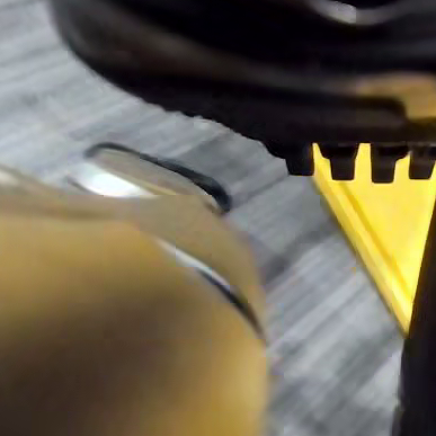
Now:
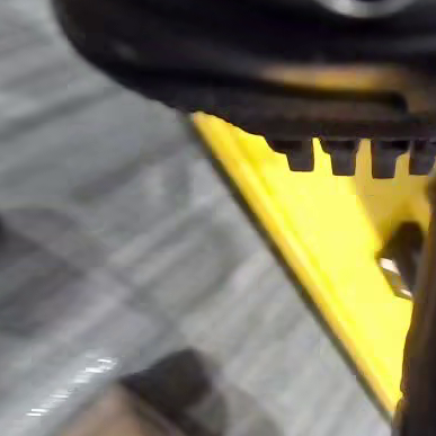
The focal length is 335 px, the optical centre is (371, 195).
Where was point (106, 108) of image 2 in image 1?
[280, 185]
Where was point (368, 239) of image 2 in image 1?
out of view
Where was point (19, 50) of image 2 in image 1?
[217, 137]
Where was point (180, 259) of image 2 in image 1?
[330, 334]
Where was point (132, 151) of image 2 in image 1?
[297, 225]
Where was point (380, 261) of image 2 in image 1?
out of view
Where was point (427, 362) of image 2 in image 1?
on the gripper
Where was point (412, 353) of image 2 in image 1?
on the gripper
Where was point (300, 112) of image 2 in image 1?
on the gripper
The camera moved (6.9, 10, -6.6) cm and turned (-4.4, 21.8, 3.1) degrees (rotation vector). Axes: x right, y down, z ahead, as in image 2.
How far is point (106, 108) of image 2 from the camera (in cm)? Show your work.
In image 1: (280, 185)
Lens distortion: small
Corrected for the turn = (280, 185) rotated by (4.4, -21.8, -3.1) degrees = (116, 164)
Parallax in y = 164 - 108 = 56 px
Pixels from centre = 164 - 195 = -31 px
Depth = (focal length * move down - pixels from centre * move ahead) / parallax = (335 * 10 - (-31) * (-6.6)) / 56 = (3350 - 204.6) / 56 = 3145.4 / 56 = 56.2 cm
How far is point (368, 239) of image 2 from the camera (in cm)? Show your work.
In image 1: out of view, so can't triangulate
Estimated depth ≈ 68.1 cm
